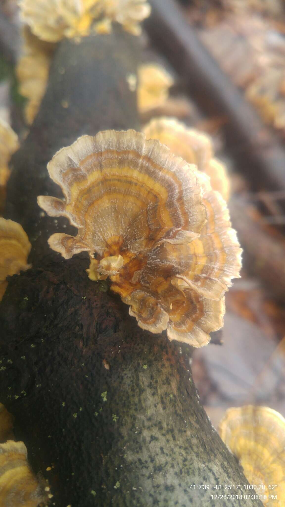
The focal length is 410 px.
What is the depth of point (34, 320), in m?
0.09
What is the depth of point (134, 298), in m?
0.09
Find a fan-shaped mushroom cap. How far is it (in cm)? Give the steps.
Location: (147, 230)
Edges: (76, 141), (222, 323)
Apparent size = √((222 - 76)² + (323 - 141)²) = 233 px
Real size ≈ 5.2 cm
Depth = focal length · real size / apparent size = 410 · 5.2 / 233 = 9.2 cm
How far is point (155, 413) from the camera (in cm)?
9.0
